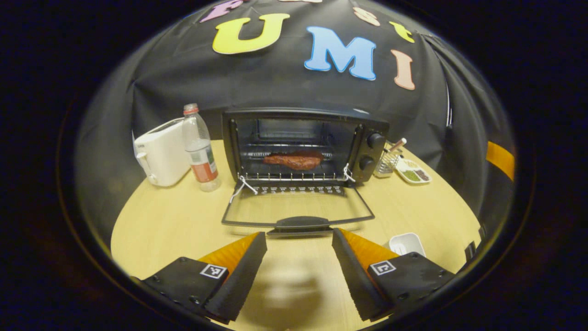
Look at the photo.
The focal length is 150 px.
### Is the point at 352,171 less than 70 centimeters out from the lens? Yes or no?
Yes

### How far off is the point at 285,201 from whoever took this picture, in cm?
32.6 centimeters

### The point at 313,156 is it farther from camera than the point at 291,74? Yes or no?
No

